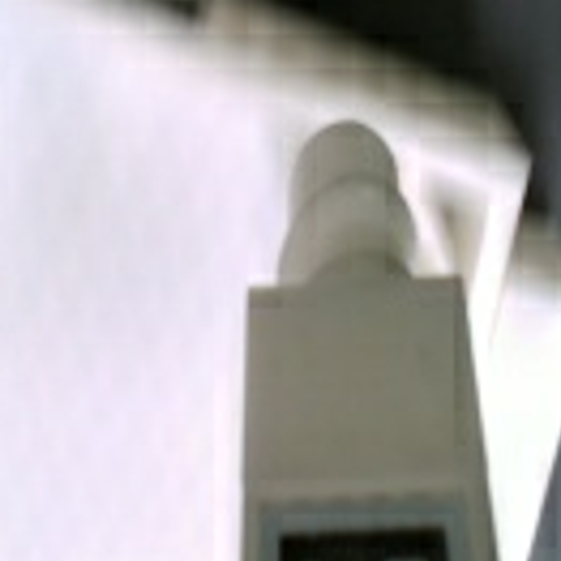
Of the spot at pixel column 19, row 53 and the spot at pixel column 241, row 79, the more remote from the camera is the spot at pixel column 19, row 53.
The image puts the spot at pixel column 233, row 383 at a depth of 18.7 cm.
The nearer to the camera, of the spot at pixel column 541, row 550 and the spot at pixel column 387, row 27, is the spot at pixel column 387, row 27.
